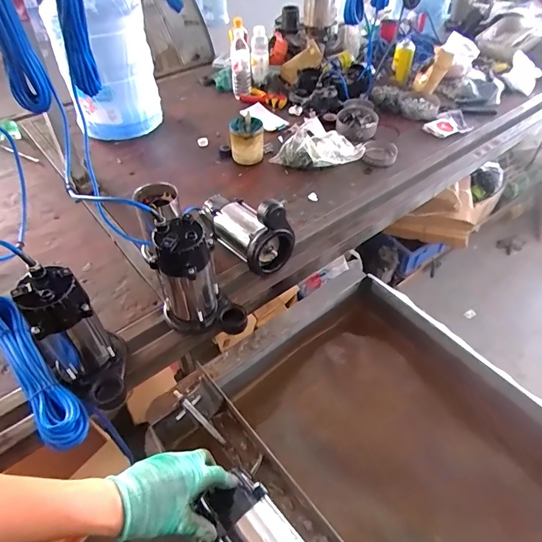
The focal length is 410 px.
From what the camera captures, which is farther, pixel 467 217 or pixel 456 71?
pixel 467 217

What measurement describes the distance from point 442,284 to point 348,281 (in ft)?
3.680

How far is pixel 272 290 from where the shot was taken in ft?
3.006

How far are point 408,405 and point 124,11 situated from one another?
1111mm

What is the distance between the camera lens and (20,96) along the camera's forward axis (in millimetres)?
752

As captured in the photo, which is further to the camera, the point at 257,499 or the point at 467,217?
the point at 467,217

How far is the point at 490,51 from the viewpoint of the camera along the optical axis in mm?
1609

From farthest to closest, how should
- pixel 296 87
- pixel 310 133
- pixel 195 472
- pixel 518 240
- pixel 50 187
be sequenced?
pixel 518 240, pixel 296 87, pixel 310 133, pixel 50 187, pixel 195 472

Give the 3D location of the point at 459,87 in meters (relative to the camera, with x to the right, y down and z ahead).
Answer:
(0.661, -0.645, 1.452)

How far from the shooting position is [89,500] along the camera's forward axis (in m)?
0.427

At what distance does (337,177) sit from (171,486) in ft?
2.889

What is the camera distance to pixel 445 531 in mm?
717

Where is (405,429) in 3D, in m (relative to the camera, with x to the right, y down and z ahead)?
(0.254, 0.300, 0.782)

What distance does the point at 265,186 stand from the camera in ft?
3.656

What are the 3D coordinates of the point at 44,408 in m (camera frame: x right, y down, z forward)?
(-0.370, 0.224, 0.675)

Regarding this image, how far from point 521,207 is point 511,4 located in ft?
2.924

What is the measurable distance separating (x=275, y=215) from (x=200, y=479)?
1.602 feet

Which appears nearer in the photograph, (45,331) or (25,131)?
(45,331)

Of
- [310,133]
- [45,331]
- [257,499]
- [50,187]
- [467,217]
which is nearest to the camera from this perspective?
[257,499]

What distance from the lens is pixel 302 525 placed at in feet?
1.938

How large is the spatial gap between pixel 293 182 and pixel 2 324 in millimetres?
746

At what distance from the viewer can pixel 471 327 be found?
1694mm

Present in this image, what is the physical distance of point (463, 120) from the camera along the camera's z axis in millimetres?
1326
